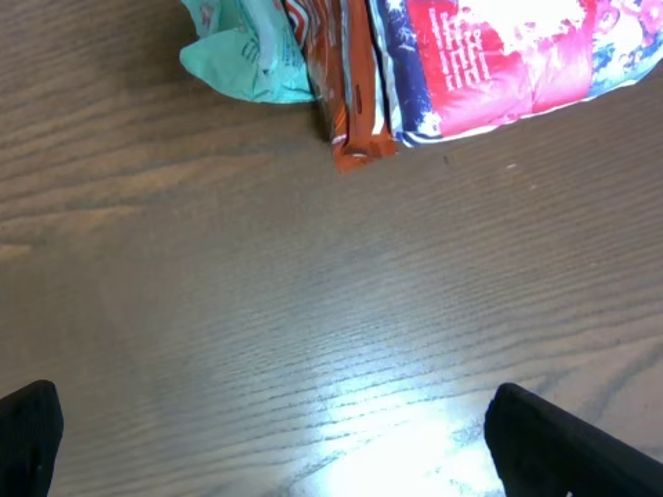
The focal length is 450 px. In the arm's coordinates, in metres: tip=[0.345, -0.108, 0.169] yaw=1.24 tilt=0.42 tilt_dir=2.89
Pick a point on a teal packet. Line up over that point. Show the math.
Teal packet: at (243, 57)
Spot straight below the gripper: (277, 294)
Error right in the image ≈ -0.018 m
Error up in the image ≈ 0.125 m
Image right, in the arm's axes = (cos(yaw), sin(yaw)) = (cos(1.24), sin(1.24)) = (0.325, 0.946)
Image up, in the arm's axes = (-sin(yaw), cos(yaw)) = (-0.946, 0.325)
Move = error right × image right + error up × image up = -0.018 × (0.325, 0.946) + 0.125 × (-0.946, 0.325) = (-0.124, 0.024) m
Target = tip + move = (0.345, -0.108) + (-0.124, 0.024) = (0.221, -0.084) m
Length of the move = √((-0.124)² + 0.024²) = 0.126 m
Lined up before the move (within 0.02 m)? 0.126 ≥ 0.02, so no
